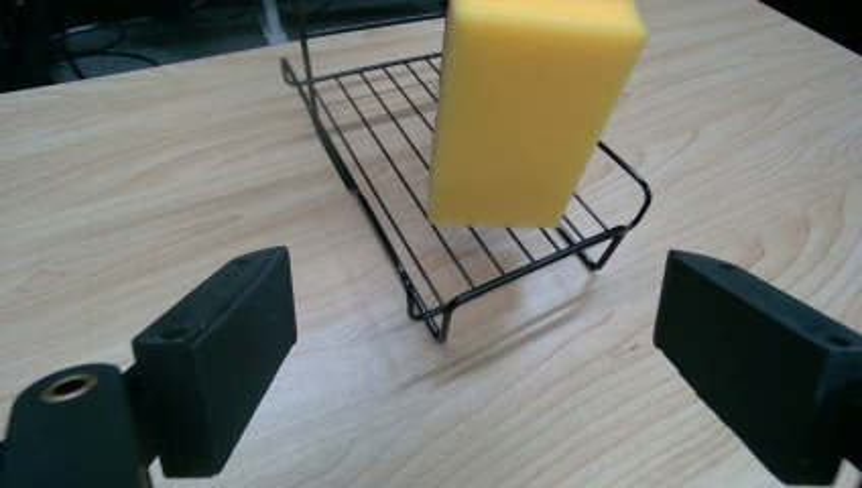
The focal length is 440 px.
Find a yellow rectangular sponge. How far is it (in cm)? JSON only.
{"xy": [539, 55], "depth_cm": 15.7}
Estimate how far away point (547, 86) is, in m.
0.166
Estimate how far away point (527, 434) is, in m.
0.206
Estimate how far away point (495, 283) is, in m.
0.200
